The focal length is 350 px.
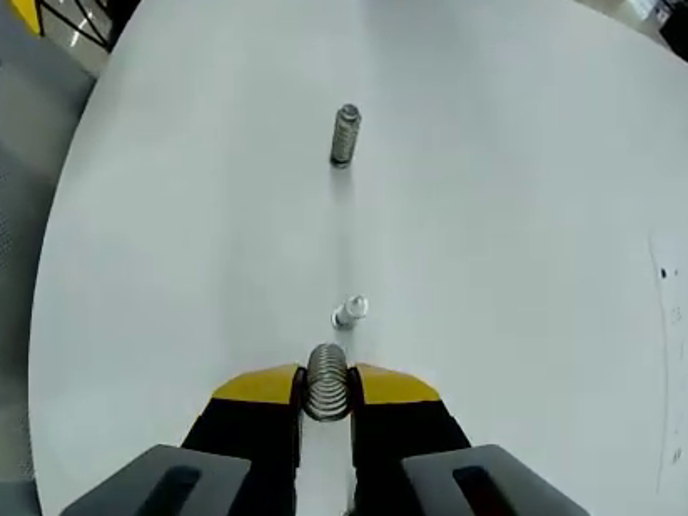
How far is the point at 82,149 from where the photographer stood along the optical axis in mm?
233

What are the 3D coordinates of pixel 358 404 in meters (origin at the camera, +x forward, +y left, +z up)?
(0.091, -0.004, -0.040)

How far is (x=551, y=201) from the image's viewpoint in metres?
0.267

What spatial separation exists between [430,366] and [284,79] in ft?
0.828

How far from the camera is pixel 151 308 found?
208 millimetres

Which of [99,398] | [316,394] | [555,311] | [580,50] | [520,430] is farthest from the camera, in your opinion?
[580,50]

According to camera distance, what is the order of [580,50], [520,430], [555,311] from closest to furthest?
1. [520,430]
2. [555,311]
3. [580,50]

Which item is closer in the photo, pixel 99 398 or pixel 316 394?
pixel 316 394

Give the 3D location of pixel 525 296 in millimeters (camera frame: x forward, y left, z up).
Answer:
(239, -135, -32)

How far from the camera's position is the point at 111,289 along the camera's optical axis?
0.680ft

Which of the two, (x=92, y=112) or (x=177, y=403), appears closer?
(x=177, y=403)

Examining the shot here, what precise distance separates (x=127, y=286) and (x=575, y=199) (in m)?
0.371

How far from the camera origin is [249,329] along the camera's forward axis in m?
0.213

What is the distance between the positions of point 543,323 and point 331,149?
205 mm

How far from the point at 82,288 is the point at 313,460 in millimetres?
196

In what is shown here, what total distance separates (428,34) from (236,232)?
0.930 feet

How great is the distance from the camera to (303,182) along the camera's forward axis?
0.805ft

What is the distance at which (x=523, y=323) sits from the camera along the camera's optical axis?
23.4 centimetres

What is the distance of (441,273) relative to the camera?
0.238 m

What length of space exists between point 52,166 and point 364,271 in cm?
29.6

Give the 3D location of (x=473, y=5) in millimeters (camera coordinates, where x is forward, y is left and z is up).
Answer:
(344, -173, 312)

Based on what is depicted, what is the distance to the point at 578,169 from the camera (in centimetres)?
28.2

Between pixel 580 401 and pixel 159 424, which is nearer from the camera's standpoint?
pixel 159 424
